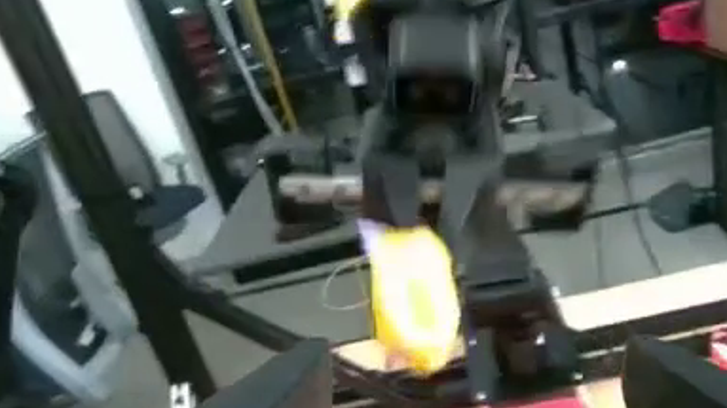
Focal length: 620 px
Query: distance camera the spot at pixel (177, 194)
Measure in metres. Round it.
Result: 3.29m.
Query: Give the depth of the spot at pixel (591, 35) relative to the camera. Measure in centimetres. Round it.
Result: 339cm.
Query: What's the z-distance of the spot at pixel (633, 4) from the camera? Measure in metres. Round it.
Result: 3.25m.
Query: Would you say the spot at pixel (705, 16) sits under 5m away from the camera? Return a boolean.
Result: True
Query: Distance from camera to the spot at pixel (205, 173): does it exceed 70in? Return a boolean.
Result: True
